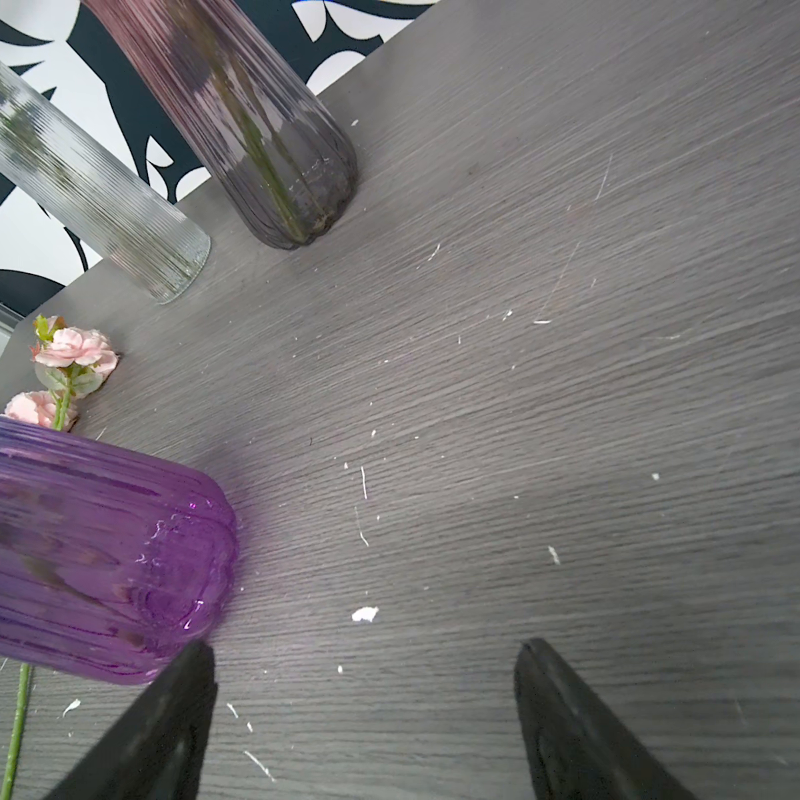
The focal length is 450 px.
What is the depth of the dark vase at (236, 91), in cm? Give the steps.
Actual span ≈ 7.8 cm
Endpoints: (181, 132), (283, 58)
Span in pixels = √((283 - 181)² + (132 - 58)²) = 126 px
Depth = focal length · actual span / span in pixels = 450 · 7.8 / 126 = 27.9 cm
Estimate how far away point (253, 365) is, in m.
0.311
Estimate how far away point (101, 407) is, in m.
0.421
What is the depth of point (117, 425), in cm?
38.7
